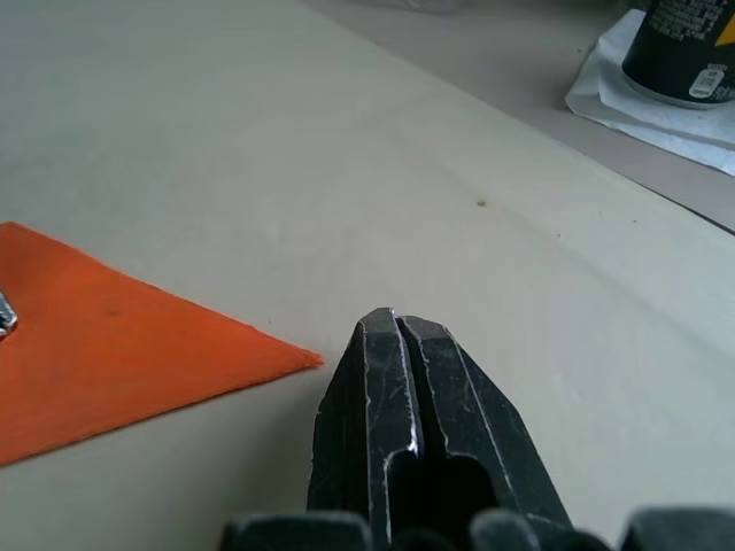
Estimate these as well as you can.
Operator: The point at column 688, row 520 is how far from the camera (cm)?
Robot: 3.9 cm
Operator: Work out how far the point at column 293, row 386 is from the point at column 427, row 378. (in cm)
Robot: 4.4 cm
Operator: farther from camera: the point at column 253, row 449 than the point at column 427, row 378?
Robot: yes
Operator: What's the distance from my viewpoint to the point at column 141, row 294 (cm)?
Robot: 11.7 cm
